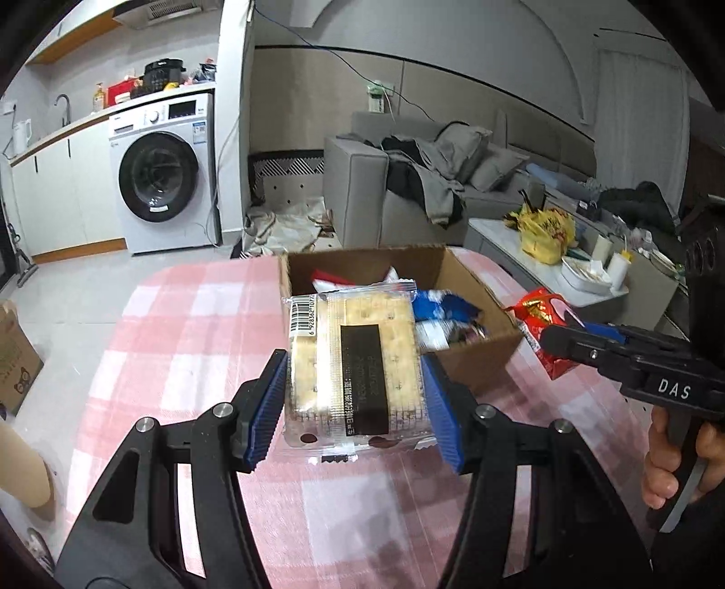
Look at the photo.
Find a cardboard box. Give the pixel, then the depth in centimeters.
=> (471, 363), 27.6 cm
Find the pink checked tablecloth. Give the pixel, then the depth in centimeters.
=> (181, 317), 43.3 cm
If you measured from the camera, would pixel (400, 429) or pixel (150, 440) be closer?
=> pixel (150, 440)
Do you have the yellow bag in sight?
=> yep
